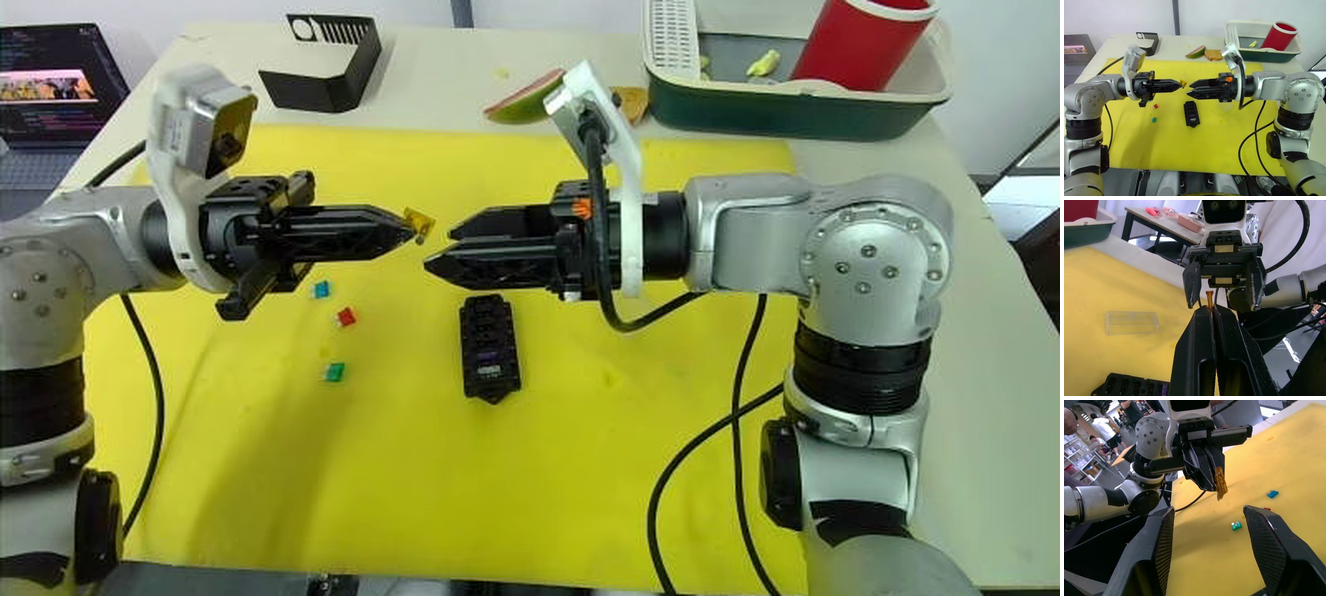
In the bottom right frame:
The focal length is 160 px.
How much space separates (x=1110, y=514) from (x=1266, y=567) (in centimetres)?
30.2

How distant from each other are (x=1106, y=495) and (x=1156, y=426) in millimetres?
155

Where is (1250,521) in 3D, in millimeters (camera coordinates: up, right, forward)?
(-14, 32, 93)

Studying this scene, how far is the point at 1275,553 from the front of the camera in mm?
63

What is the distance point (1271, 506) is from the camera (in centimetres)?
30.5

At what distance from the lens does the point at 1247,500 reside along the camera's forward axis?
34.8cm

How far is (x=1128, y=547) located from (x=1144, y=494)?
277 mm

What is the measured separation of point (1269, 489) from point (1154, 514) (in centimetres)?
31.5

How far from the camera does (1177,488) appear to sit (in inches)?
22.35

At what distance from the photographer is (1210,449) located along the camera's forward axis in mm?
152

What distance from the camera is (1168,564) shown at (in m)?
0.073

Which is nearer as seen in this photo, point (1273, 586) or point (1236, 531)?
point (1273, 586)

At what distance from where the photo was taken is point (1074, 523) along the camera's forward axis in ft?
0.842

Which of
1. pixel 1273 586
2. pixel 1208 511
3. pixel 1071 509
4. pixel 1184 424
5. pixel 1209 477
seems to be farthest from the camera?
pixel 1208 511

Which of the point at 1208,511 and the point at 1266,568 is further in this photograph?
the point at 1208,511

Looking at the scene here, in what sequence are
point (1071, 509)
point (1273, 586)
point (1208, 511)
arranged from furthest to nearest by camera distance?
point (1208, 511)
point (1071, 509)
point (1273, 586)

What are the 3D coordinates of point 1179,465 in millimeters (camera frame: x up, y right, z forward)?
(36, -18, 178)

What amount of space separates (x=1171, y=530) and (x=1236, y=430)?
5.90 inches

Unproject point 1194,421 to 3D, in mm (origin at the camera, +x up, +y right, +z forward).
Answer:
(77, -1, 160)

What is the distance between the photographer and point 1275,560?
0.207ft

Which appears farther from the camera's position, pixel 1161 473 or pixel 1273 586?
pixel 1161 473

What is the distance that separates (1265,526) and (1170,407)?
162 millimetres

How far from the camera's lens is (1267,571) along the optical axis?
70mm
